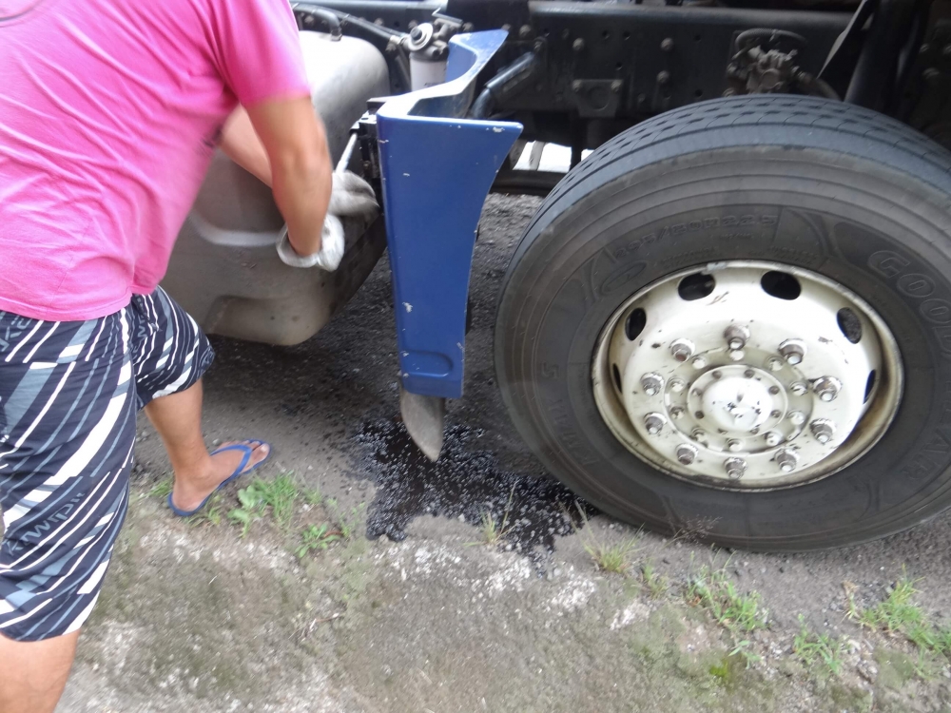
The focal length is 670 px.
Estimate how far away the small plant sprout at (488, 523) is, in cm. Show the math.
Opposite edges: (514, 483), (500, 542)
Real size ≈ 17.9 cm
Apparent size = sqrt((514 - 500)^2 + (542 - 483)^2) = 61 px
Depth = focal length * real size / apparent size = 670 * 17.9 / 61 = 196.6 cm
